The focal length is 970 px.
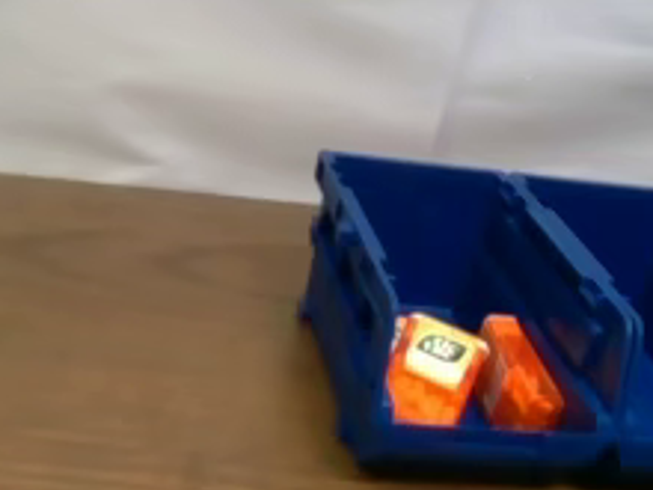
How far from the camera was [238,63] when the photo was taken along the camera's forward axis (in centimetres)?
58.1

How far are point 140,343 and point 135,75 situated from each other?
0.195 m

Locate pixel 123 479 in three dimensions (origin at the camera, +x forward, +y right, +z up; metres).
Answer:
(0.358, -0.078, -0.090)

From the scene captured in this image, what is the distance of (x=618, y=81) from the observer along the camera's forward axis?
24.69 inches

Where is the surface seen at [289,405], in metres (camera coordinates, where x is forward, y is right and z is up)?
(0.425, -0.017, -0.071)

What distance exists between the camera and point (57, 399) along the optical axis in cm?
39.4

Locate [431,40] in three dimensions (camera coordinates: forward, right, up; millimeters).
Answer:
(593, 59, 118)

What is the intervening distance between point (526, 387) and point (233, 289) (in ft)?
0.569

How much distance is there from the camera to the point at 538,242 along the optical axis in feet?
1.485

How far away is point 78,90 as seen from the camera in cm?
57.2

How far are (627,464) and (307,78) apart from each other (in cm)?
30.2

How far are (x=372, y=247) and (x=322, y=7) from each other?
224 mm

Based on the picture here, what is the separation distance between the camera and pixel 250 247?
56.0cm

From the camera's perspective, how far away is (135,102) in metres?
0.582

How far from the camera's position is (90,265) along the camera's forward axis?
0.504 m

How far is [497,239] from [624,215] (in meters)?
0.078

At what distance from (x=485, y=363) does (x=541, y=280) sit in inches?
1.82

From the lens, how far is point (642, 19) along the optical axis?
2.007ft
